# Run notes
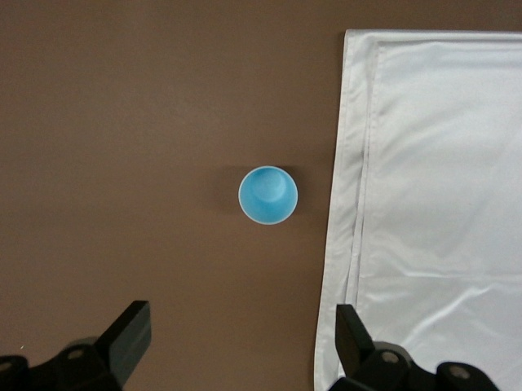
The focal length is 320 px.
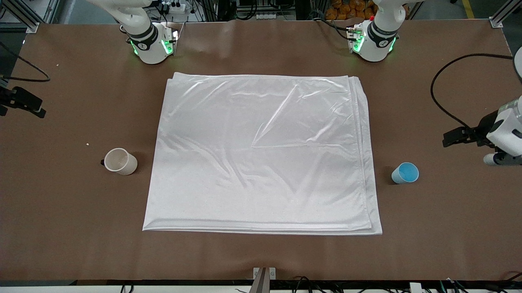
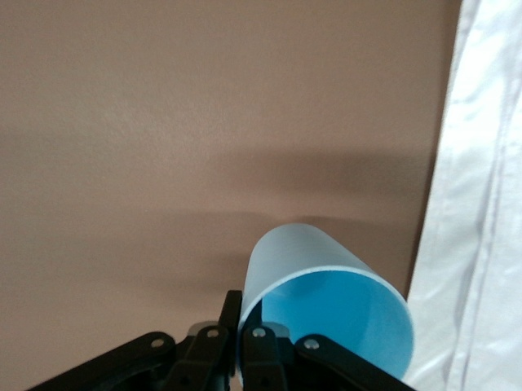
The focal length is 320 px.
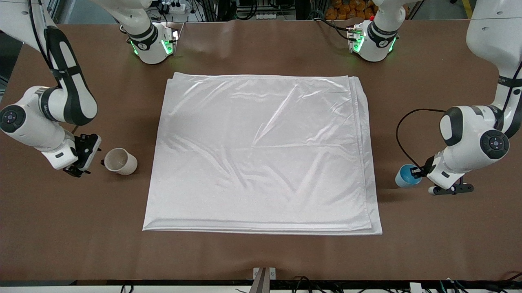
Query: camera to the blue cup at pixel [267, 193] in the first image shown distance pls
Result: It's about 48.4 cm away.
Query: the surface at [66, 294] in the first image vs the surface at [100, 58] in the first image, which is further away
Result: The surface at [66, 294] in the first image is farther.
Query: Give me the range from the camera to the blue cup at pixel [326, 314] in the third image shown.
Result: Roughly 20.2 cm from the viewpoint.
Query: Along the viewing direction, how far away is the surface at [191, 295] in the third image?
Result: 24.8 cm or so.
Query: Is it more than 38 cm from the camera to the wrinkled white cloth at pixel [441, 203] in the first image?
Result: yes
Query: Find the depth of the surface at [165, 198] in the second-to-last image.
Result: I'd say 23.7 cm.
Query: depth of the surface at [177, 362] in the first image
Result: Depth: 55.7 cm.
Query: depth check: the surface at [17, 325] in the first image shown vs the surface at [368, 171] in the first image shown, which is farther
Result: The surface at [17, 325] in the first image shown sits farther back.
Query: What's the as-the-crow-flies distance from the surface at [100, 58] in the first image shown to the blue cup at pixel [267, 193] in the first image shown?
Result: It comes to 32.0 cm.
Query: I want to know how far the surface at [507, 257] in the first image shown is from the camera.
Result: It's about 50.1 cm away.
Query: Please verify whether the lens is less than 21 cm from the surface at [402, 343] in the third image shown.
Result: yes
